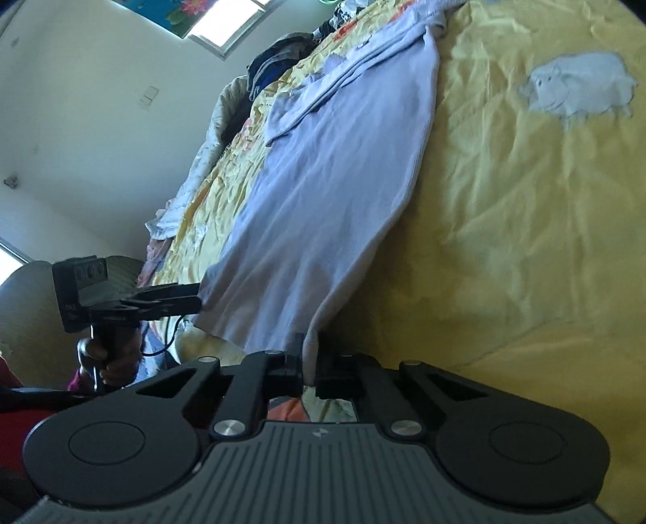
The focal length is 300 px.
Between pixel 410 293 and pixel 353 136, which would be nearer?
pixel 410 293

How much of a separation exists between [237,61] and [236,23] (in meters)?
0.360

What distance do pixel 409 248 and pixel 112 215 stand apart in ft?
8.572

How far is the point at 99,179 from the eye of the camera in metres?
1.878

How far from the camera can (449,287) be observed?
11.6cm

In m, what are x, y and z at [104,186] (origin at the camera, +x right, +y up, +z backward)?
(-1.729, 0.671, -1.918)

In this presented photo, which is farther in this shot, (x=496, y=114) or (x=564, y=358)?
(x=496, y=114)

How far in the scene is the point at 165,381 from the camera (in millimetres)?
74

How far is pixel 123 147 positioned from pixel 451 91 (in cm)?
247.7

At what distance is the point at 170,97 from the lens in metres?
1.817

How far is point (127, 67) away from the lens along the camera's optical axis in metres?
1.570

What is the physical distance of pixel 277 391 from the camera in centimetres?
9.0

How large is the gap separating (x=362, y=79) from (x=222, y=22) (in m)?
2.343

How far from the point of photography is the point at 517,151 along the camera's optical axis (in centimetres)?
11.1

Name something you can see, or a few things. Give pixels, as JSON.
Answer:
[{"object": "window", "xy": [226, 24]}]

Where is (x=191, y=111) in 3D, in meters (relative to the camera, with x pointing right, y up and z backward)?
(-0.968, 1.214, -1.925)

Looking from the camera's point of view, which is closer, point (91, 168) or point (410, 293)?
point (410, 293)

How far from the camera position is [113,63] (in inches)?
58.91
